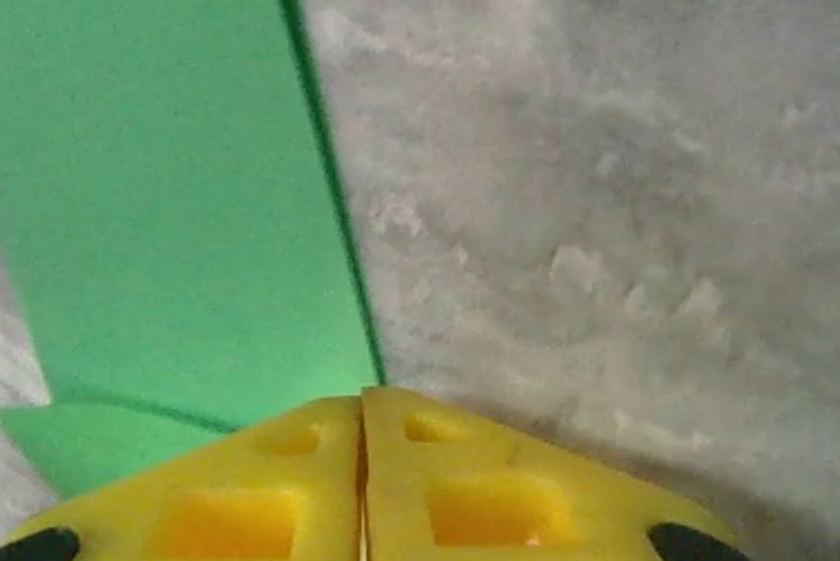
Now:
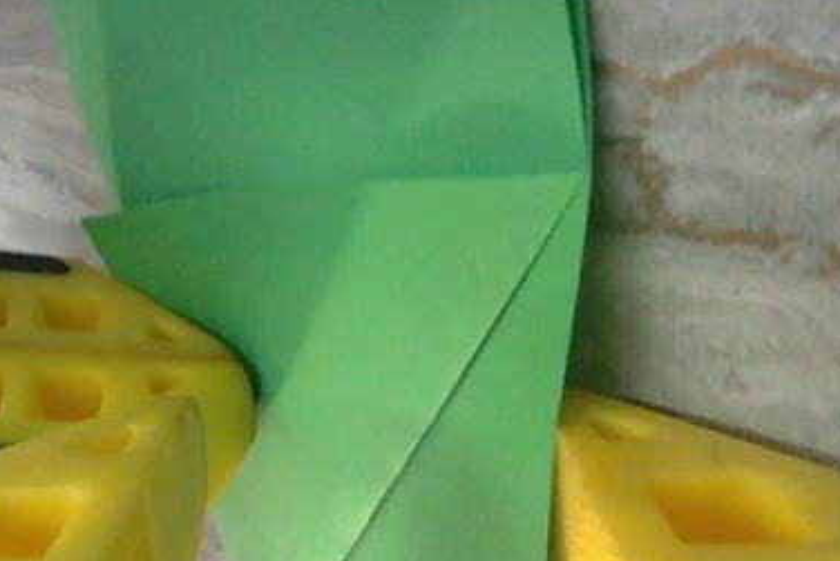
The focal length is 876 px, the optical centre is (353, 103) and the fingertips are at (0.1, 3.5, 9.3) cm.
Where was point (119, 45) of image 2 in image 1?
[56, 300]
